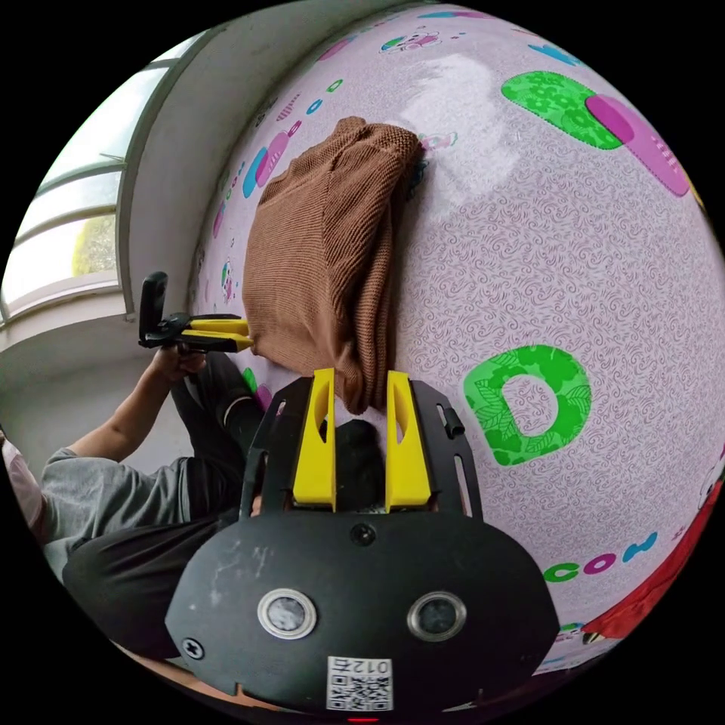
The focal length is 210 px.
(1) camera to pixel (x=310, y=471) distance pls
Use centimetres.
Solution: Roughly 6.5 cm.
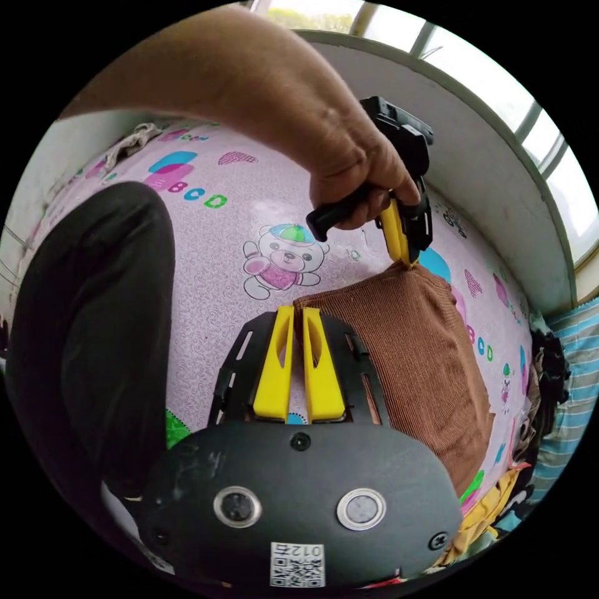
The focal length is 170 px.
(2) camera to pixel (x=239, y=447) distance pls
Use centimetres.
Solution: Roughly 4.1 cm.
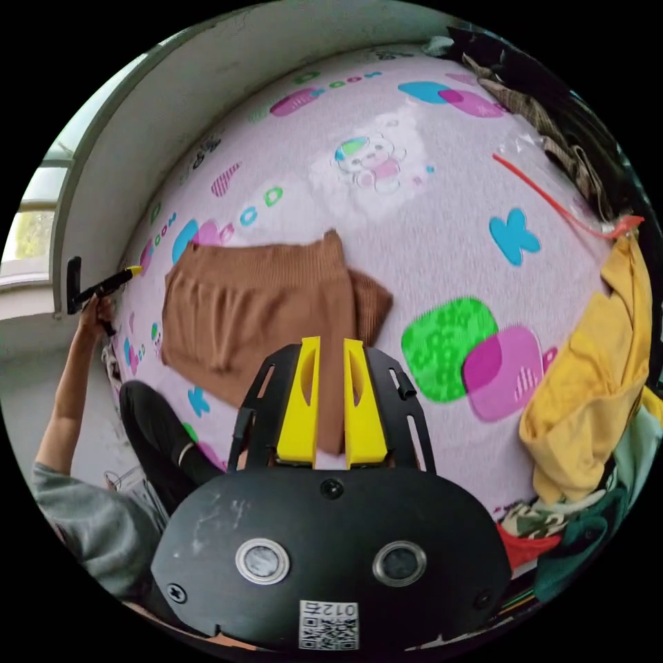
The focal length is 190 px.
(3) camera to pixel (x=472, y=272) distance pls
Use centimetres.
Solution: Roughly 19.0 cm.
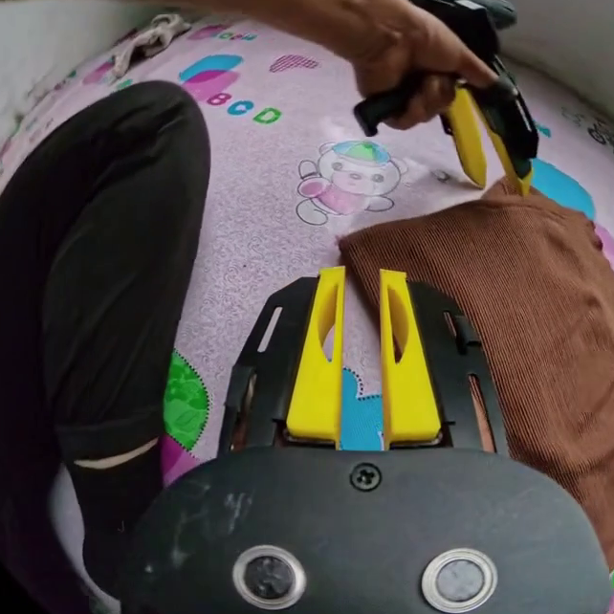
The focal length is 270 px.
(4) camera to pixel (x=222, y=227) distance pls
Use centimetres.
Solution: Roughly 27.0 cm.
